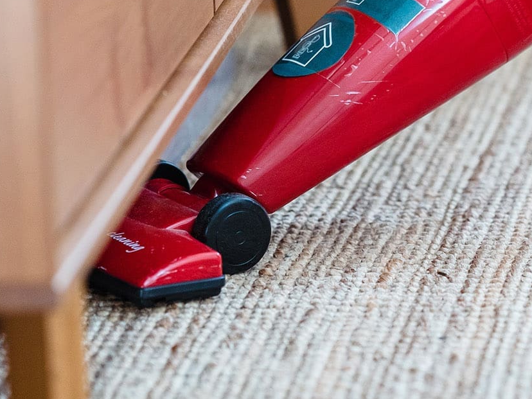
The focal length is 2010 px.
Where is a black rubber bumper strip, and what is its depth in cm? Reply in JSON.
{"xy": [154, 292], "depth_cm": 117.9}
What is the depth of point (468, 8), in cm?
122.8
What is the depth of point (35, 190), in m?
0.935
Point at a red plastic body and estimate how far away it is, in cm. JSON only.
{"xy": [434, 36], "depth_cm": 122.8}
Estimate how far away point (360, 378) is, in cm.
111.2
